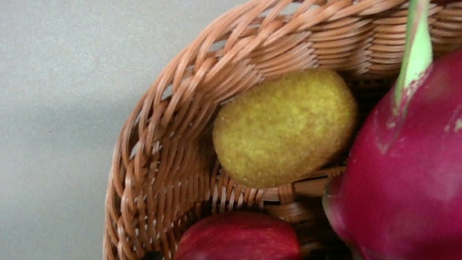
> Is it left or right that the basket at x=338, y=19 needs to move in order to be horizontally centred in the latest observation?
left
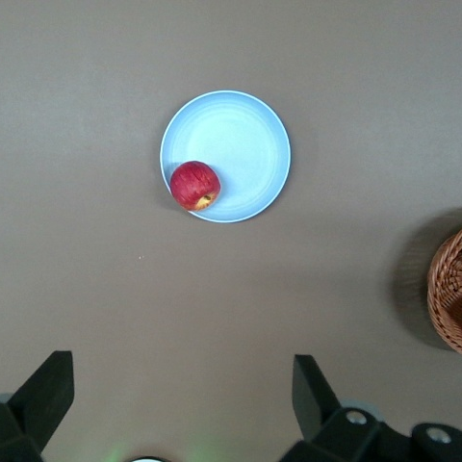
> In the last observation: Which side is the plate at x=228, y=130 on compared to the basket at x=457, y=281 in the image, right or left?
left
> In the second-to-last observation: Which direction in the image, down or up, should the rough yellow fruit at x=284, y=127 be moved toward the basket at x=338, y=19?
up
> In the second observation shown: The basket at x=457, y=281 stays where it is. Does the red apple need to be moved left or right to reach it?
right
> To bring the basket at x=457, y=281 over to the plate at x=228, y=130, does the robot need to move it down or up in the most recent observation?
up
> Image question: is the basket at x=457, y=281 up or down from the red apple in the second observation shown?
down
